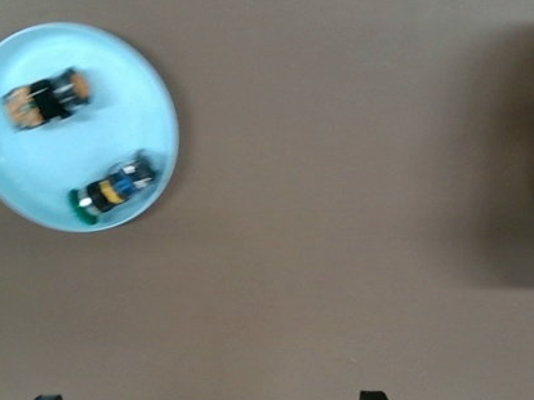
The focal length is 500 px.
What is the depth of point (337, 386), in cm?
55.4
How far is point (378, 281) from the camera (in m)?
0.51
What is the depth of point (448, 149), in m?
0.46
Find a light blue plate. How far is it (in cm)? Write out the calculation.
Pixel: (31, 168)
Endpoints: (70, 23), (70, 230)
Apparent span = 230 − 23 = 207 px
True span ≈ 18.4 cm
Depth = focal length × true span ÷ apparent span = 500 × 18.4 ÷ 207 = 44.4 cm
